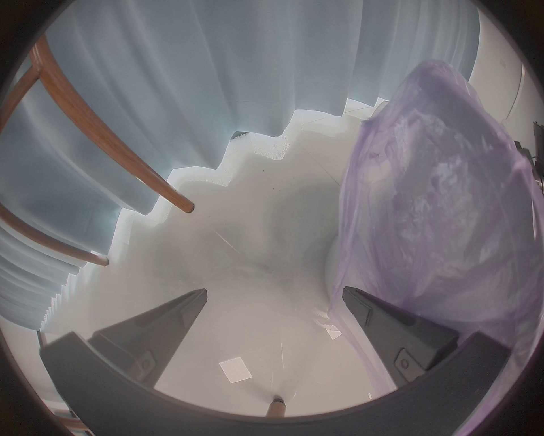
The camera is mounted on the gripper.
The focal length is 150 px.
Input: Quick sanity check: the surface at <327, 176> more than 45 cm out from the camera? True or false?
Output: False
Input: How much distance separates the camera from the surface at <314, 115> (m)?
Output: 0.415 m
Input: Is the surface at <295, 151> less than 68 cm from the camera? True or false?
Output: True
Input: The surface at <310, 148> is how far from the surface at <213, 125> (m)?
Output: 0.240 m
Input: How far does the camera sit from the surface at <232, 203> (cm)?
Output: 31.0 cm
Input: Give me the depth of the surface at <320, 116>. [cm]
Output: 41.1 cm
